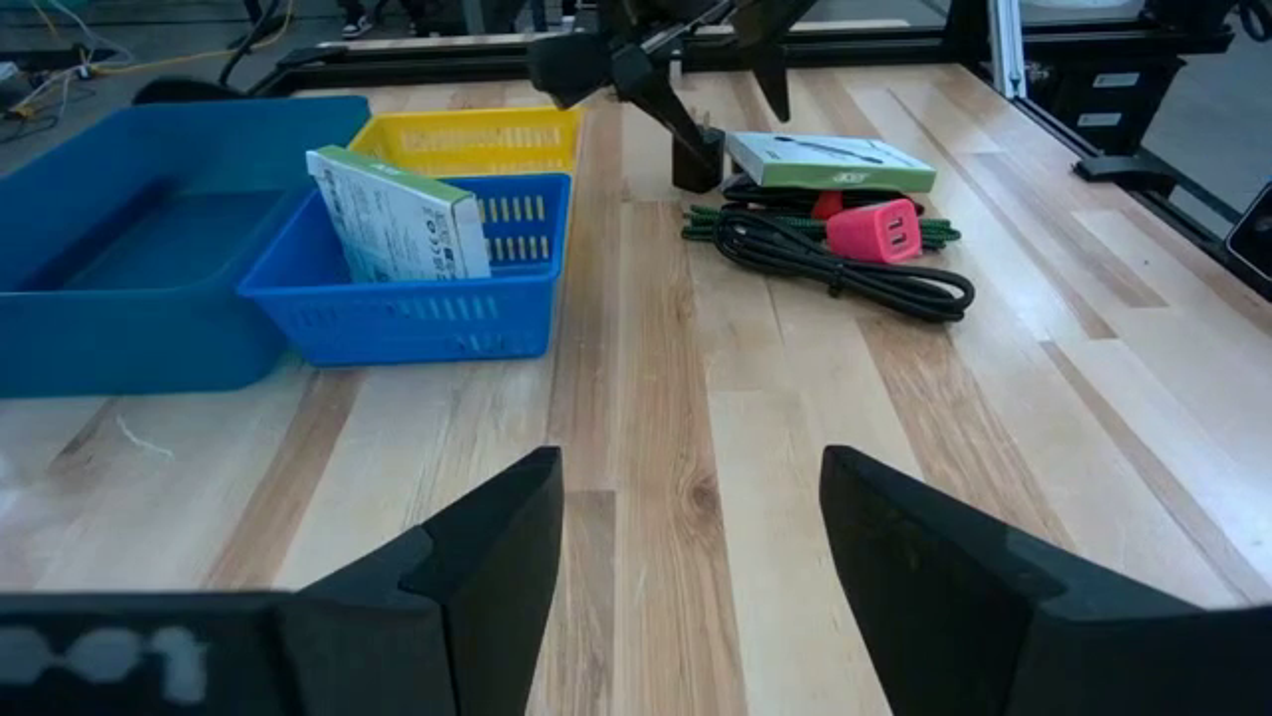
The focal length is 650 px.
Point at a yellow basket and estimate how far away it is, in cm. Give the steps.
Pixel: (466, 142)
Endpoints: (350, 144), (577, 140)
Size in the image = sqrt((577 - 350)^2 + (144 - 140)^2) = 227 px
Actual size ≈ 15.5 cm
Distance from the camera = focal length * actual size / size in the image = 650 * 15.5 / 227 = 44.4 cm
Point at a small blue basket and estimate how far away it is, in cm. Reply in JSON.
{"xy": [408, 321], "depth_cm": 31.4}
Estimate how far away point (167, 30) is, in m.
3.872
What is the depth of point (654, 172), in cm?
51.4
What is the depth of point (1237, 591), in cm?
23.5
